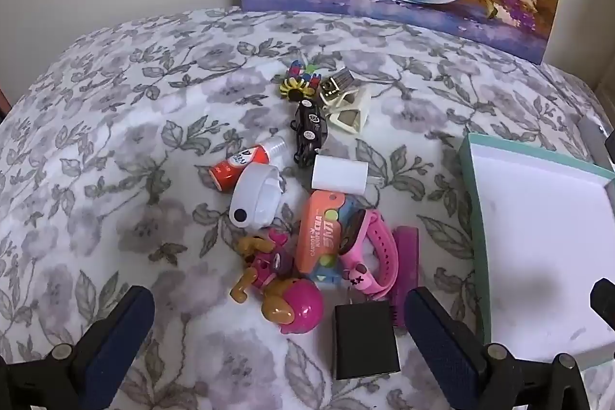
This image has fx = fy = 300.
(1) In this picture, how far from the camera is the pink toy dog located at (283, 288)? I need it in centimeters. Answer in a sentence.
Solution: From the viewpoint of this photo, the pink toy dog located at (283, 288) is 18.4 centimeters away.
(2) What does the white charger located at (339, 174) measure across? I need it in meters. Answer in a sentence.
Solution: The width across the white charger located at (339, 174) works out to 0.025 meters.
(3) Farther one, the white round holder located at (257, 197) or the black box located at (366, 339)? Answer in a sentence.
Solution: Between the white round holder located at (257, 197) and the black box located at (366, 339), the more distant from the lens is the white round holder.
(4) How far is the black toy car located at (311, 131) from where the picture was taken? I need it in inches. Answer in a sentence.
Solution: The black toy car located at (311, 131) has a depth from the camera of 9.9 inches.
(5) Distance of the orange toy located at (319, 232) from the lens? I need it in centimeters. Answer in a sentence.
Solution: From the lens, the orange toy located at (319, 232) is about 21.4 centimeters away.
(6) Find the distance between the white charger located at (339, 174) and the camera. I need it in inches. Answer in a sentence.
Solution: In this image, the depth of the white charger located at (339, 174) is roughly 8.6 inches.
